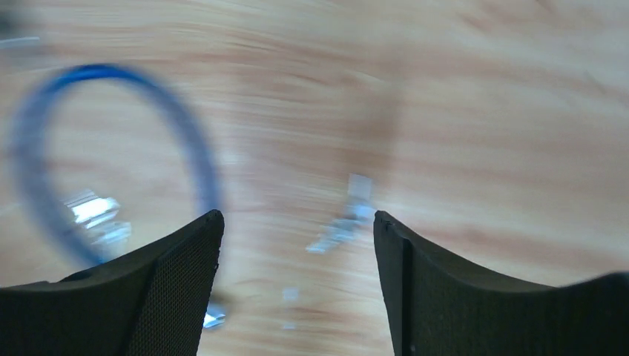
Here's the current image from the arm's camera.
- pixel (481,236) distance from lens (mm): 256
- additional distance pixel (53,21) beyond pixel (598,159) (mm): 45
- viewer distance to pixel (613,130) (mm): 230
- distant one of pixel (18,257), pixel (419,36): pixel (18,257)
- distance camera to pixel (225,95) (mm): 268
